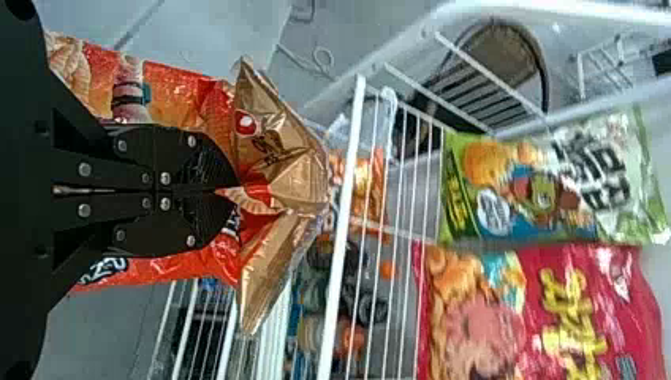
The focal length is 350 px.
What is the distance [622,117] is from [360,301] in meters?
0.42

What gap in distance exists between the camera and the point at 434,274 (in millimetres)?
403

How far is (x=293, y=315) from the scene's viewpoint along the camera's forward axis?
61.0 centimetres

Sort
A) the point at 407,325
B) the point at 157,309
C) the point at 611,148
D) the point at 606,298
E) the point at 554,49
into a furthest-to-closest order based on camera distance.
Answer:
the point at 554,49, the point at 157,309, the point at 407,325, the point at 611,148, the point at 606,298

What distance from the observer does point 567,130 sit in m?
0.41

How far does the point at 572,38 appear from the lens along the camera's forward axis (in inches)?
128.34

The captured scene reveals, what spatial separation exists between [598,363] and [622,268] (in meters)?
0.10

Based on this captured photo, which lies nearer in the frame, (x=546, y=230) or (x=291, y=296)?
(x=546, y=230)

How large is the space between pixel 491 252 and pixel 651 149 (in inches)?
7.94

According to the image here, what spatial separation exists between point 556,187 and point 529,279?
0.340 ft

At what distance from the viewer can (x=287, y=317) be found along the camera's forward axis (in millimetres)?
598

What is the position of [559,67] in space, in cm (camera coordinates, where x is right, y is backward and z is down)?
(193.6, -301.9, -107.5)

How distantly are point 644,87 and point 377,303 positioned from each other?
1.464ft

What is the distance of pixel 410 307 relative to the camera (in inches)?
22.00

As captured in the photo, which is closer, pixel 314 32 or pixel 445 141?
pixel 445 141

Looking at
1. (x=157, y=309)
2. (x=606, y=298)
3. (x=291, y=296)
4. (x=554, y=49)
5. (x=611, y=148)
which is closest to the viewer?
(x=606, y=298)

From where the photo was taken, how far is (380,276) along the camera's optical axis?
598 mm

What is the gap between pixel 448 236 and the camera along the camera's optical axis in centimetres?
42.8

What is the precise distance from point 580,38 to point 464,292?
4051mm

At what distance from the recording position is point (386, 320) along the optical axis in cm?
56.1

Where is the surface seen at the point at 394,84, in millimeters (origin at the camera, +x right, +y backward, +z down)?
(295, -1878, -568)

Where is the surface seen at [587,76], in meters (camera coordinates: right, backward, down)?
(2.313, -3.190, -1.047)

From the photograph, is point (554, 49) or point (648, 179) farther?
point (554, 49)
